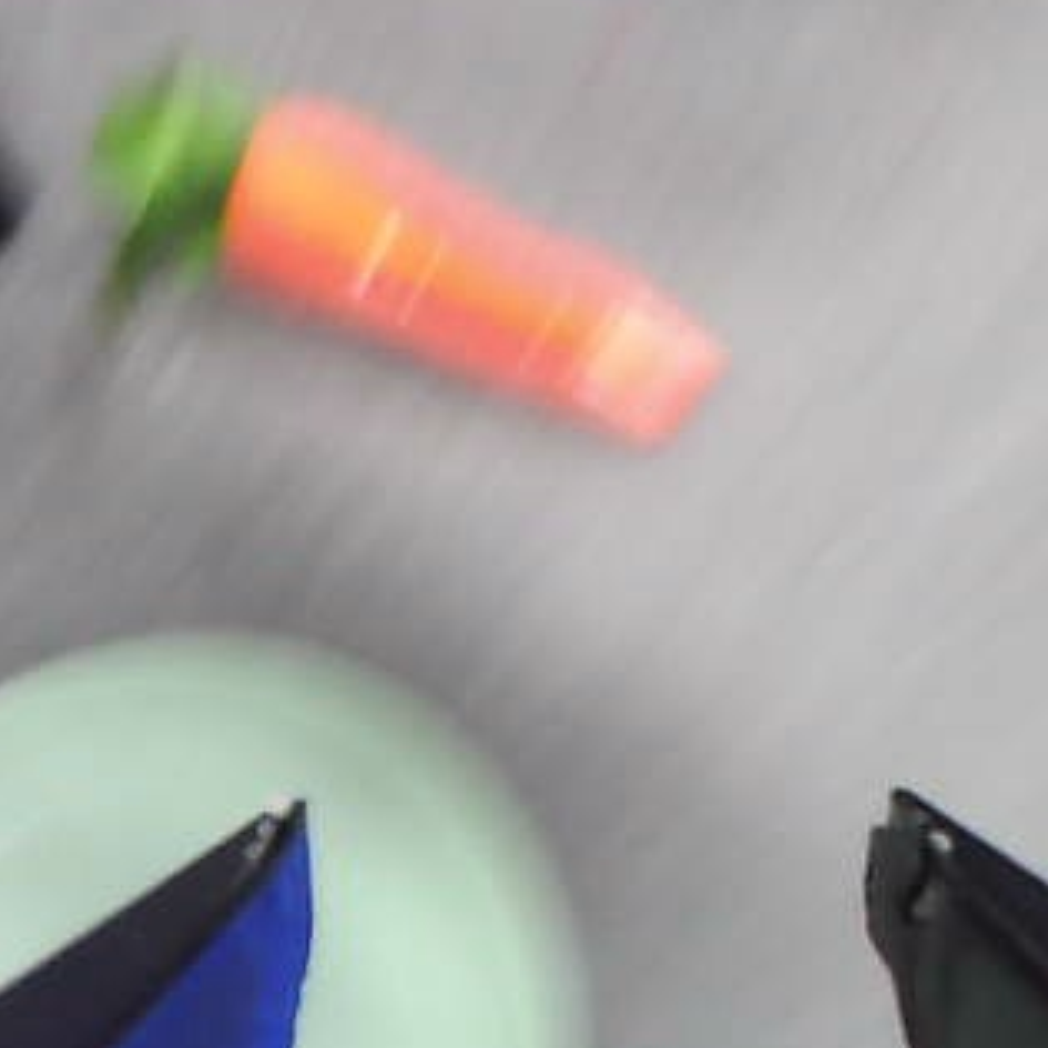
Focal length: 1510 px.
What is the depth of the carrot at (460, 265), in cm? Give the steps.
Physical span: about 17.7 cm
Edge pixels: (100, 173), (696, 326)
Span in pixels = sqrt((696 - 100)^2 + (326 - 173)^2) = 615 px
Distance = focal length * physical span / span in pixels = 1510 * 17.7 / 615 = 43.5 cm
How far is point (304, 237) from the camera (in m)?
0.421
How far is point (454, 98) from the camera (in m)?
0.476
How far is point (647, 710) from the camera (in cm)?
38.0
